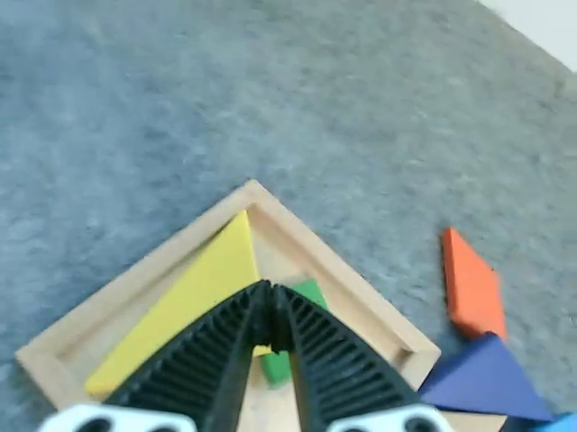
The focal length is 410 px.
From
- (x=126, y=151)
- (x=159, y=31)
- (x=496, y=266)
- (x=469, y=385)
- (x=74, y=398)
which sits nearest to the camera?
(x=74, y=398)

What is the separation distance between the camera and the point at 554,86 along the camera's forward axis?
12.74 inches

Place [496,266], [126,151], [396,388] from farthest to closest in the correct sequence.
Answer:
[496,266] > [126,151] > [396,388]

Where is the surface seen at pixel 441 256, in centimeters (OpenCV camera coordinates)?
(7.6, 2.1, 21.7)

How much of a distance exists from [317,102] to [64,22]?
15.2cm

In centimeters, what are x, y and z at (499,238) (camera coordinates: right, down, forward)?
(11.5, 1.2, 23.3)

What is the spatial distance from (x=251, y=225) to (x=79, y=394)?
0.096 metres

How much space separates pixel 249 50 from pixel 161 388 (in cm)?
22.5

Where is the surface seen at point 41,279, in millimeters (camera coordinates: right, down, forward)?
(-104, 26, 165)

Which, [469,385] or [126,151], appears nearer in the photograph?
[469,385]

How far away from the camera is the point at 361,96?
262 millimetres

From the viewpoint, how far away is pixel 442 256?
0.711 feet

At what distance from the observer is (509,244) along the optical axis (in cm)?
23.2

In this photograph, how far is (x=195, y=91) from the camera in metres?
0.231

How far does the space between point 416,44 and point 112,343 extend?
280 mm

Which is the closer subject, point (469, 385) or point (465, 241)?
point (469, 385)

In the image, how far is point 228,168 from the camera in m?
0.211

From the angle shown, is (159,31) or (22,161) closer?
(22,161)

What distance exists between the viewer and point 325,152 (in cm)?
23.2

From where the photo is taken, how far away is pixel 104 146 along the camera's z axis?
0.200 metres

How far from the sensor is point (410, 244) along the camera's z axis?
216 mm

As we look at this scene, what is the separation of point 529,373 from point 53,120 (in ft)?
0.860

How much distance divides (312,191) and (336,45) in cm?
12.4
